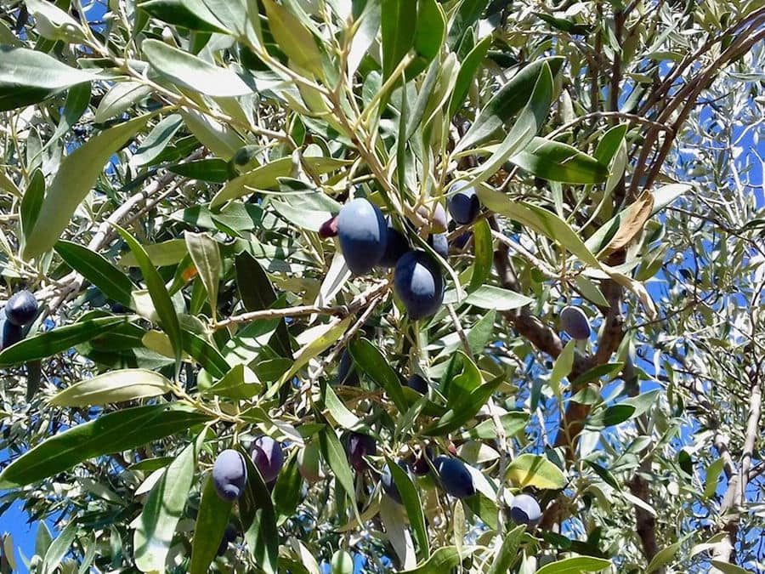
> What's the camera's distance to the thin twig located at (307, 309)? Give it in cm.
39.5 centimetres
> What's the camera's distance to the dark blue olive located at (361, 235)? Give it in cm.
35.0 centimetres
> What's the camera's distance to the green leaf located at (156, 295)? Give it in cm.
37.3 centimetres
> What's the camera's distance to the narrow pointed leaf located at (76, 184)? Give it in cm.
39.2 centimetres
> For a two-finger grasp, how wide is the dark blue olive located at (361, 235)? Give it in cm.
1.3 centimetres
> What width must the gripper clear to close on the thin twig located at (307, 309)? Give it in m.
0.003 metres
